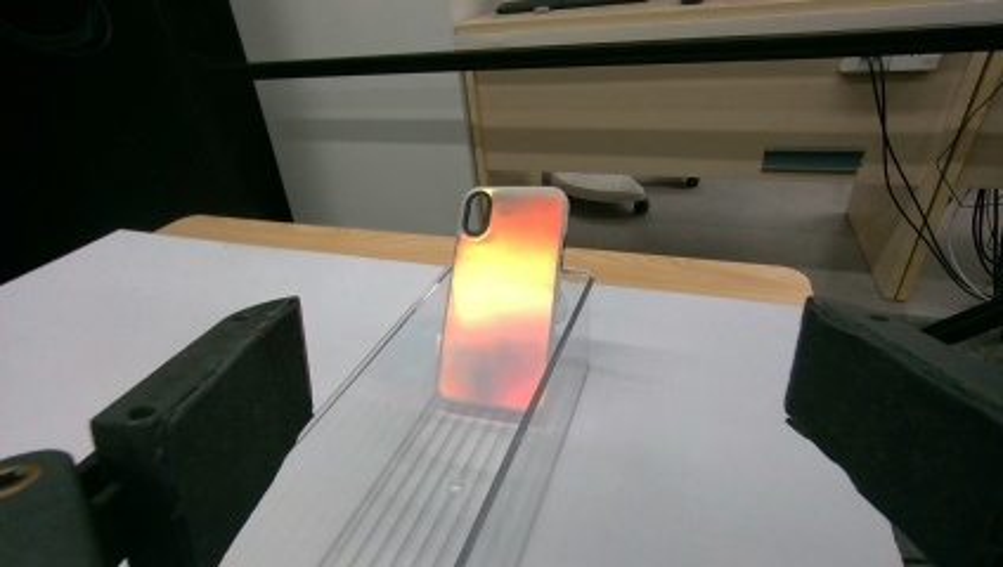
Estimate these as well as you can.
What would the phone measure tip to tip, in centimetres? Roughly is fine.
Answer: about 14 cm
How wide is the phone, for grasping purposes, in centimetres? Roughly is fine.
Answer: about 7 cm
